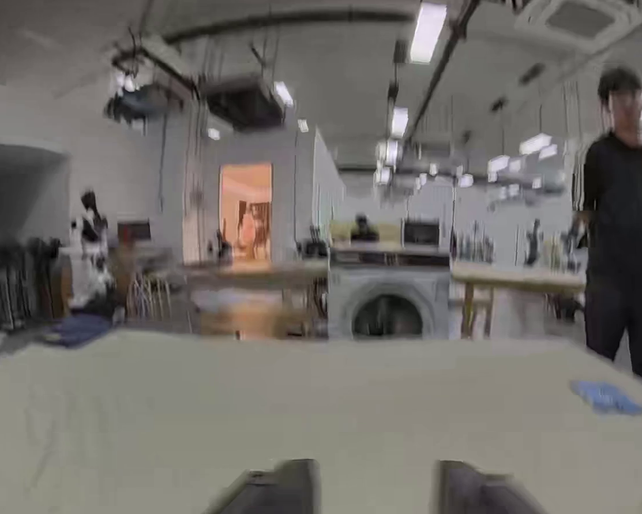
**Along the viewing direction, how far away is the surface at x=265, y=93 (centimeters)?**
approximately 531.7 cm

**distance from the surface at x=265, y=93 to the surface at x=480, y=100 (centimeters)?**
approximately 605.1 cm

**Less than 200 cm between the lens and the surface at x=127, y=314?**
no

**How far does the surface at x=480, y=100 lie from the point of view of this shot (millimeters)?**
approximately 7891 mm

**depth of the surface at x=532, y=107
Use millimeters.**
approximately 6346 mm

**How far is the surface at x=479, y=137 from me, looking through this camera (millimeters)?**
approximately 8049 mm

